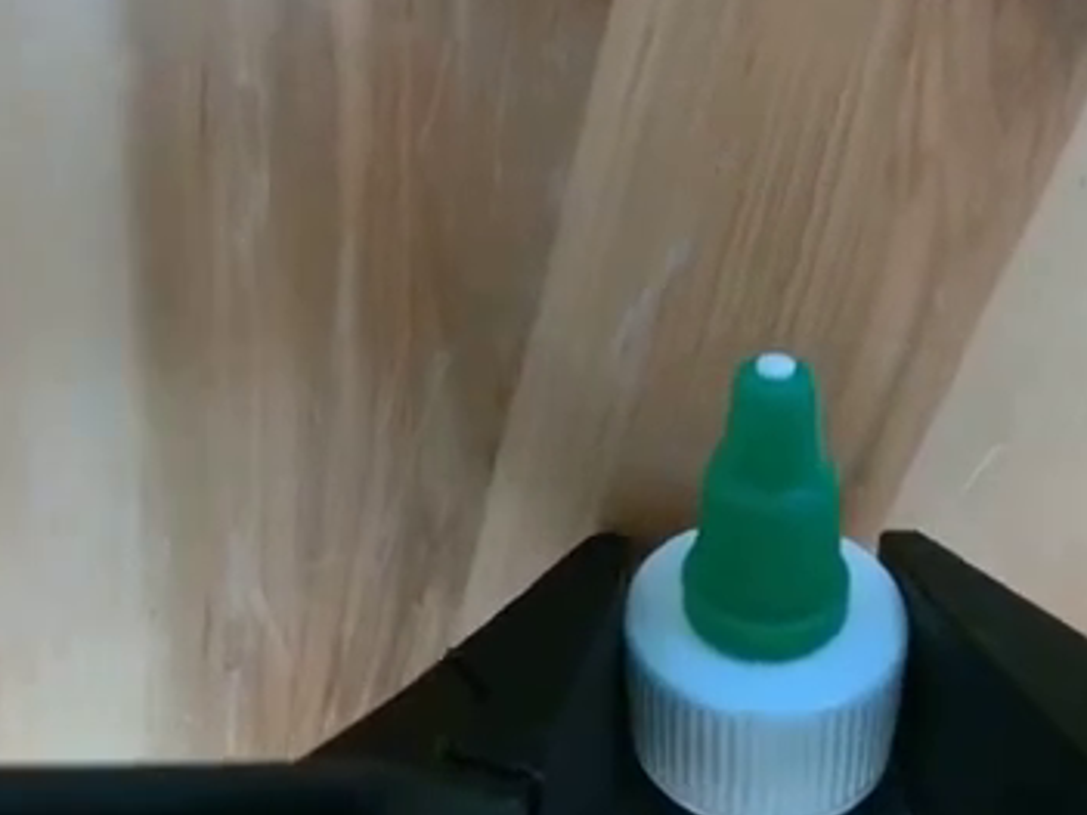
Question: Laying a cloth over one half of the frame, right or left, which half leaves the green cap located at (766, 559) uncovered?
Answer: left

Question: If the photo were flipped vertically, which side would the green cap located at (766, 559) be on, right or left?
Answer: right

